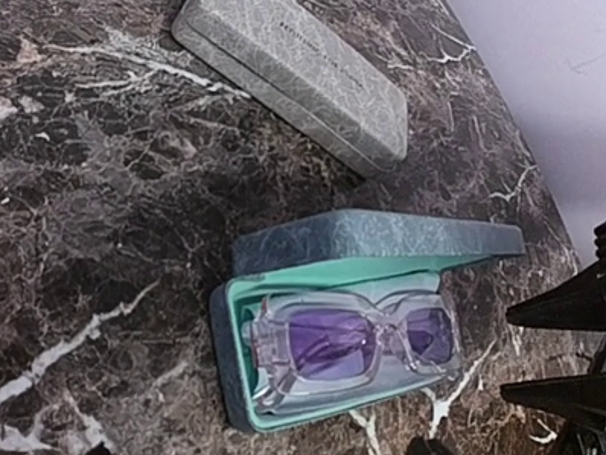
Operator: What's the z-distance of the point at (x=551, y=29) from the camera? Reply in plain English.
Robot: It's roughly 63.5 centimetres from the lens.
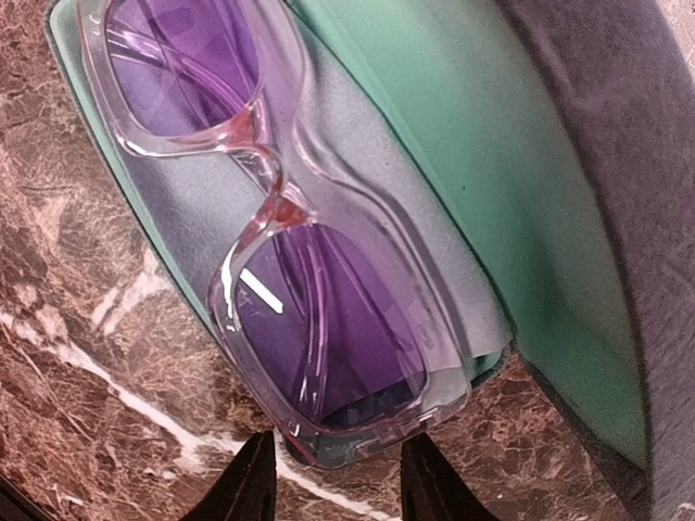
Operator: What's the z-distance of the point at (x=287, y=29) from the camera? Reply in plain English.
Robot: It's roughly 7.1 centimetres from the lens.
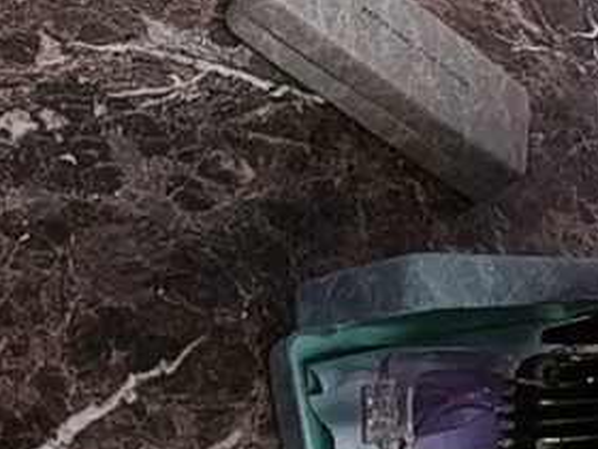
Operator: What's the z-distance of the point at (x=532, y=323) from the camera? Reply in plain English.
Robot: It's roughly 29.2 centimetres from the lens.
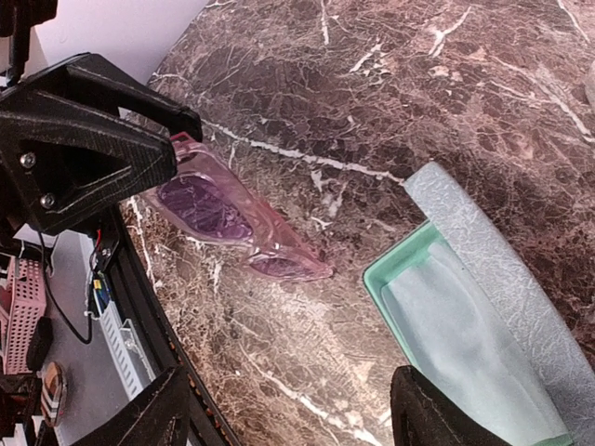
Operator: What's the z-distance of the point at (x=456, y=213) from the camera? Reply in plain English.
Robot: It's roughly 10.3 centimetres from the lens.
